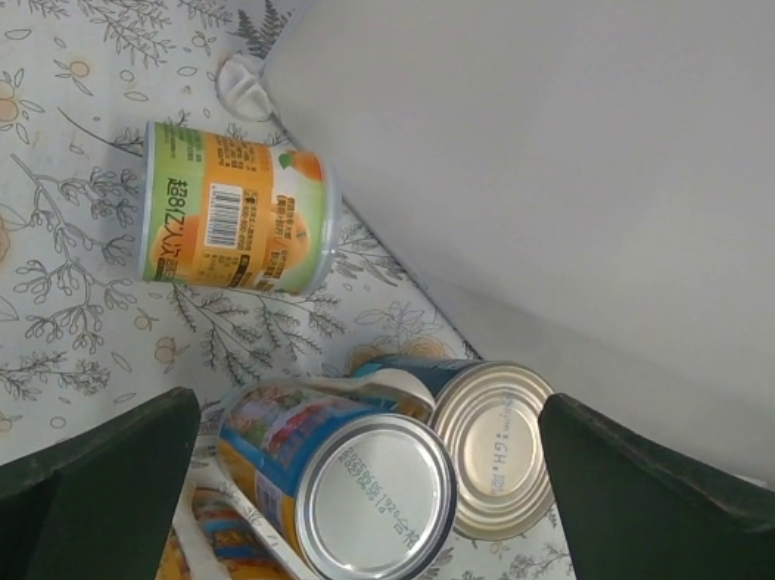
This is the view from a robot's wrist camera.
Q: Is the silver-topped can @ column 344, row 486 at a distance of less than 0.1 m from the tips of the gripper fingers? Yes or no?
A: yes
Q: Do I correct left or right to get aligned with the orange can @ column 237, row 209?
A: left
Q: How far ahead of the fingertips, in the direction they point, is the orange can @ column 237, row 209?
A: about 12 cm
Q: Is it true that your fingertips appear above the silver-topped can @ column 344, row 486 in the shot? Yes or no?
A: yes
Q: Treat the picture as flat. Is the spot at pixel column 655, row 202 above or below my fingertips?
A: above
